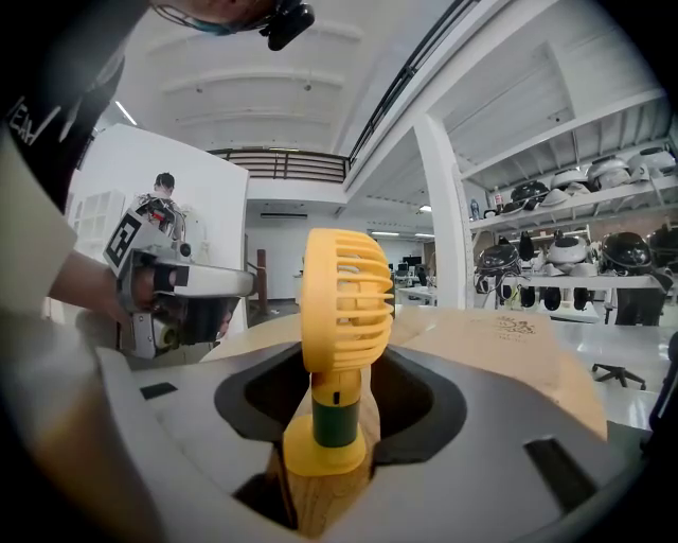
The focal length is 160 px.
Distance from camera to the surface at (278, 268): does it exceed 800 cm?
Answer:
no
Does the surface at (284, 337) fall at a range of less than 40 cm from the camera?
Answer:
yes
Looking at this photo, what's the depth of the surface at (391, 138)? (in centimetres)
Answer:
Depth: 169.2 cm.
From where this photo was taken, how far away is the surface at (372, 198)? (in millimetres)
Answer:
3733 mm.
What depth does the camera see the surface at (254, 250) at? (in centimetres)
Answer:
399.6 cm.
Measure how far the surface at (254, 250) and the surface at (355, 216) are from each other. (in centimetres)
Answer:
~304.4 cm
